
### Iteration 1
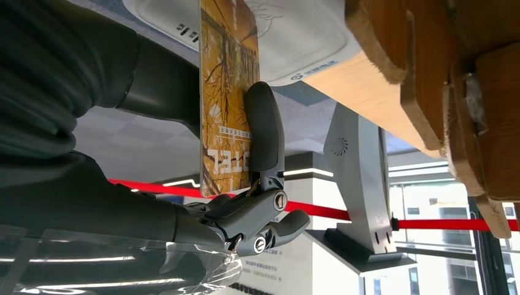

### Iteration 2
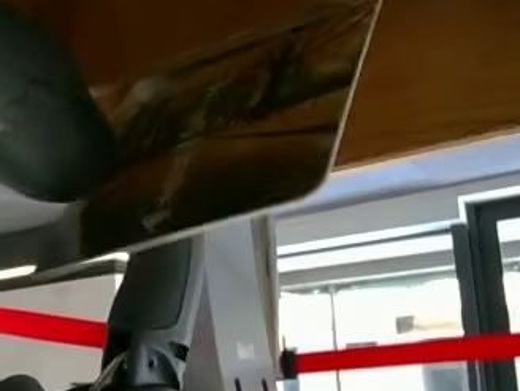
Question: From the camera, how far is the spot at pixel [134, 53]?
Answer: 5.6 inches

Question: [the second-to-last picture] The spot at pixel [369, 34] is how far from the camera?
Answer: 2.2 inches

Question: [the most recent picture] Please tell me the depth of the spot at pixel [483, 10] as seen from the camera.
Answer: 5.8 inches

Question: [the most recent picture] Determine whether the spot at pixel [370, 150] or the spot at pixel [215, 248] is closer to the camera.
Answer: the spot at pixel [370, 150]

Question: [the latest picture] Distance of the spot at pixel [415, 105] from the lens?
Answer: 5.9 inches

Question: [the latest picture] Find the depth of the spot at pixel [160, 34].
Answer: 5.6 inches

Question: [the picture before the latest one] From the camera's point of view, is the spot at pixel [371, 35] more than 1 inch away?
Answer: yes

